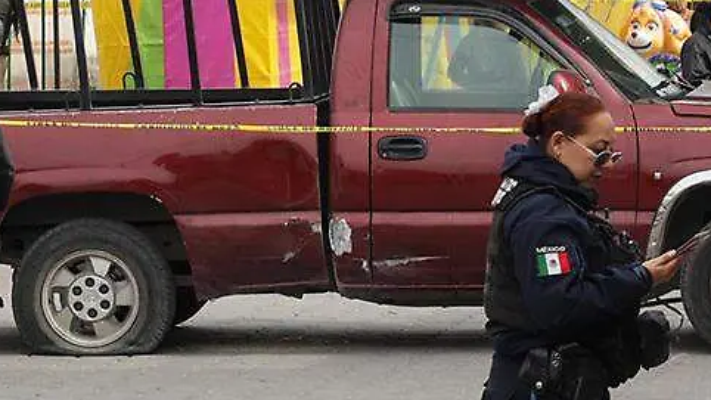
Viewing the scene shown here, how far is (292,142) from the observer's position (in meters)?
12.4

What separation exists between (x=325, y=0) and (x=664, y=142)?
2.51m

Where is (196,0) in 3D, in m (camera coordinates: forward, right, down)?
(19.01, -1.22, -1.54)

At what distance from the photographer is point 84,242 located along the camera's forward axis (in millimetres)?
12677

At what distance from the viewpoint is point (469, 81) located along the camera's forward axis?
12321 millimetres

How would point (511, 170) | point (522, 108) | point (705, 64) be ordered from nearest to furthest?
point (511, 170)
point (522, 108)
point (705, 64)

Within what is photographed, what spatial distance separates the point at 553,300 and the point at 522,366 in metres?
0.21

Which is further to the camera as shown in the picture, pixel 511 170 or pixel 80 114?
pixel 80 114

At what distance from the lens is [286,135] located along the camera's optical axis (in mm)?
12384

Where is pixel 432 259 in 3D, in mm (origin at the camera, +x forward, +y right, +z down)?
(12262, 387, 294)

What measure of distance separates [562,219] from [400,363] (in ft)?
21.5

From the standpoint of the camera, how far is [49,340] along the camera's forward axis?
12.8 metres

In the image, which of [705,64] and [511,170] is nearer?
[511,170]

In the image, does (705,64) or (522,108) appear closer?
(522,108)

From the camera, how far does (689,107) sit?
12267mm

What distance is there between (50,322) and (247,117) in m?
1.50

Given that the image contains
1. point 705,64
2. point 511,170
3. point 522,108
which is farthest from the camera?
point 705,64

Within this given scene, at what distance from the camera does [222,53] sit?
744 inches

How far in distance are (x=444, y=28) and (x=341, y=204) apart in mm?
1024

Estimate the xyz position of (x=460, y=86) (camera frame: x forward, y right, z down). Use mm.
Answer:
(12323, 530, -570)

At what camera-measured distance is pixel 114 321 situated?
1280 centimetres

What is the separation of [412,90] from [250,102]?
1038mm

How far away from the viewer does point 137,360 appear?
1266 centimetres
